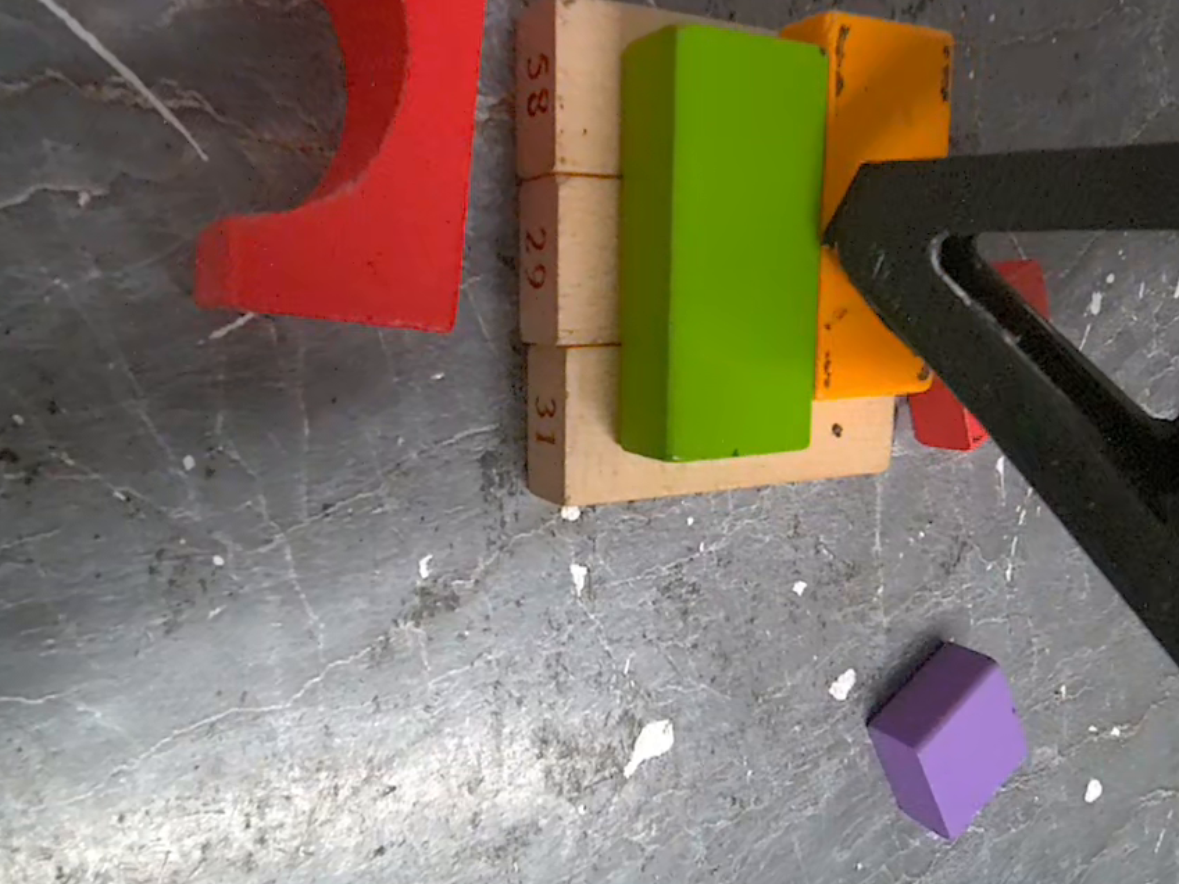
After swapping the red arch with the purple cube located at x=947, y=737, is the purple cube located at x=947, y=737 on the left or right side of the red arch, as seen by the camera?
left
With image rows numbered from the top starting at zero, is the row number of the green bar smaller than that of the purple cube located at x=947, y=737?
yes
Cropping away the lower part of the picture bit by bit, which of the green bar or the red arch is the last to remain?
the red arch
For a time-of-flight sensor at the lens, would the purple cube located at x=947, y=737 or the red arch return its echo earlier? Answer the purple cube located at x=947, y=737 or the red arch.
the red arch
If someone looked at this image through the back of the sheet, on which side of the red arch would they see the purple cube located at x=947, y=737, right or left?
left
